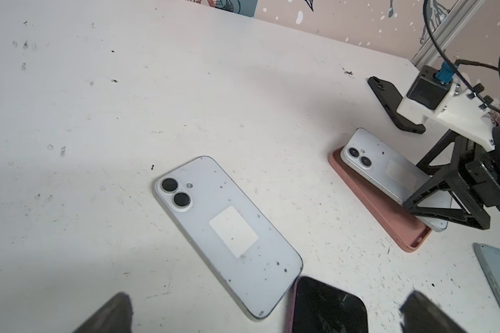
- Where would the pink phone case @ x=409, y=232 land, bottom or top, once the image is given a quarter-turn counterclockwise?
= top
- If the photo were mistakenly rotated 180 degrees and then flipped left-to-right, which side of centre would the pink phone case @ x=409, y=232 be on, right or left?
= right
